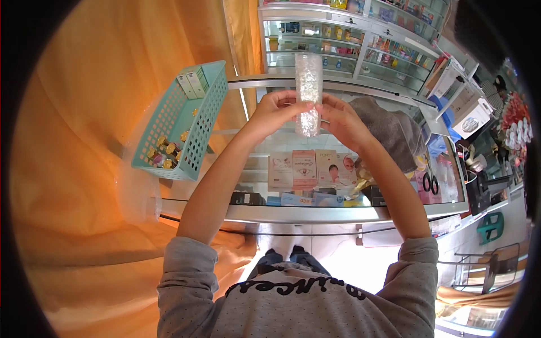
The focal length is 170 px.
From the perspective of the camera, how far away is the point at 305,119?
0.28 m

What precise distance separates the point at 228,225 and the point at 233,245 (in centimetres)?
14.2

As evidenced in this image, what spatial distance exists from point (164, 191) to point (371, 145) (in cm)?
62.8

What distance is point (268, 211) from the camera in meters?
0.63

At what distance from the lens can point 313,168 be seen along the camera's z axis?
1.685ft

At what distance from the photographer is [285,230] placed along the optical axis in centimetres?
125.8

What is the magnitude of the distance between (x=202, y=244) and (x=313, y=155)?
413mm

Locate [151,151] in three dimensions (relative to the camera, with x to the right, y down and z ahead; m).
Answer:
(-0.256, -0.065, 0.290)

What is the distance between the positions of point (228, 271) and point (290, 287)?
2.029 feet

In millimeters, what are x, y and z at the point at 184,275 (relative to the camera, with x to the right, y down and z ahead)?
(-122, 127, 189)

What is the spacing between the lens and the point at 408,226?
233 millimetres

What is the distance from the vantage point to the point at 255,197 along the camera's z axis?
0.40m

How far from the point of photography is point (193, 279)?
0.19 meters

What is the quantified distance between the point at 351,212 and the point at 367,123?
388mm

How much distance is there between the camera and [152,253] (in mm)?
277

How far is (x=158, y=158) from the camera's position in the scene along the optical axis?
29.4cm

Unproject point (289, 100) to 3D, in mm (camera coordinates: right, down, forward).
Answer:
(30, -157, 302)

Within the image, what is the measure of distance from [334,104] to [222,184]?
0.24 metres
